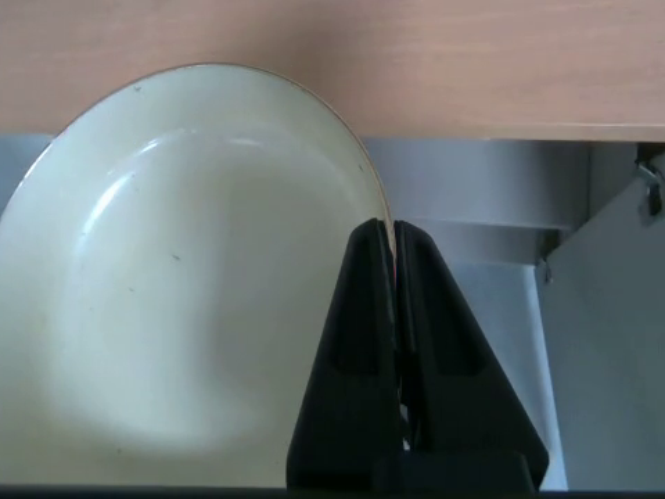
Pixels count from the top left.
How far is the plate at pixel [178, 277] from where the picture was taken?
It's 18.9 cm away.
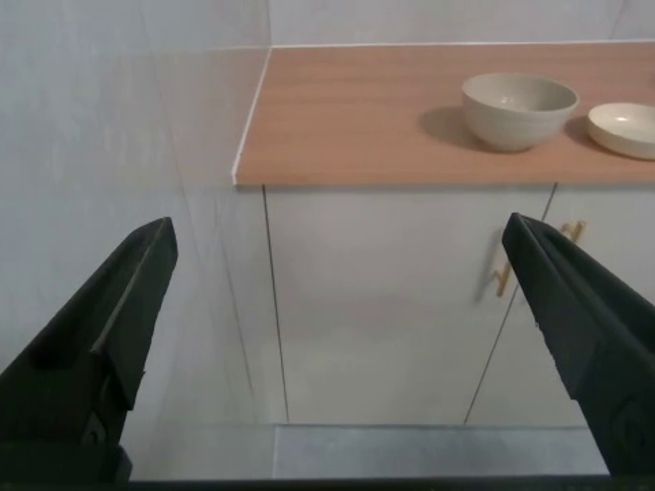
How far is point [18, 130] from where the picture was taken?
It's 17.5 cm away.
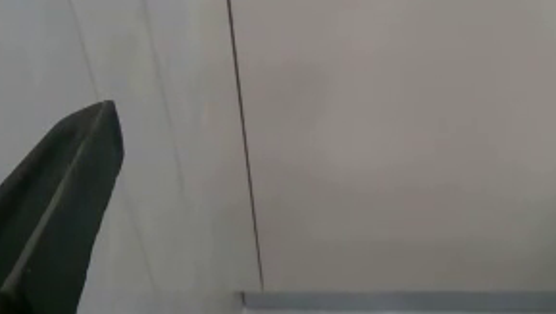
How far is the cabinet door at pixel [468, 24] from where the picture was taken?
It's 48.4 cm away.
